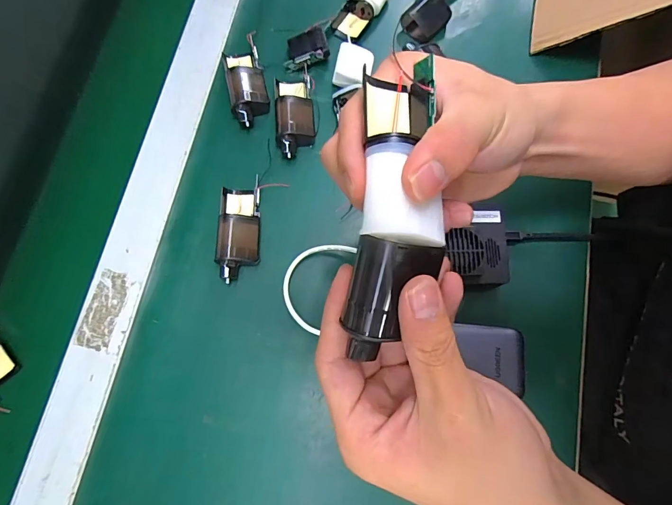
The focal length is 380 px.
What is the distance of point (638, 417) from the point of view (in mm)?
275

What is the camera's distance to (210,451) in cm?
31.9

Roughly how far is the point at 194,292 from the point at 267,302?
0.068 m

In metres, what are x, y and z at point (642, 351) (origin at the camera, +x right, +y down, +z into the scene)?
(0.230, 0.075, 0.285)

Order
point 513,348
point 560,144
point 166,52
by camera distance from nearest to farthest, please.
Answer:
1. point 560,144
2. point 513,348
3. point 166,52

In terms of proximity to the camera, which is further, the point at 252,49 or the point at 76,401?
the point at 252,49

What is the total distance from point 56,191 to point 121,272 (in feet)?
1.498

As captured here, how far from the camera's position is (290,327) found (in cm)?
33.5

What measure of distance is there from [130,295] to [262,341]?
0.129 m

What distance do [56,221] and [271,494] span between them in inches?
25.04

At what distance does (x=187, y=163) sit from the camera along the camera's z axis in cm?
37.4

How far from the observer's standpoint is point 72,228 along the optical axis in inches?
27.68

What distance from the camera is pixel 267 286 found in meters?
0.349

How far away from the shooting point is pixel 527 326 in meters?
0.340

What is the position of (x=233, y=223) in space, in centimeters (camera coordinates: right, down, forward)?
(-9.1, -2.6, 33.8)

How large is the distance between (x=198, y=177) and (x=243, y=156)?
4.9 centimetres

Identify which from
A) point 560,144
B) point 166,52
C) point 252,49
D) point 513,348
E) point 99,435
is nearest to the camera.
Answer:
point 560,144

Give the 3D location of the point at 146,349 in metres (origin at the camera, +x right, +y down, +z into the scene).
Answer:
(-0.167, 0.085, 0.334)

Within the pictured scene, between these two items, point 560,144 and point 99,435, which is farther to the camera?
point 99,435

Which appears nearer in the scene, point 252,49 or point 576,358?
point 576,358

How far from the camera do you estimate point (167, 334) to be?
1.106ft

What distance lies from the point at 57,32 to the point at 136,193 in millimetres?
381

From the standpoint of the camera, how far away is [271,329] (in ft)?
1.108
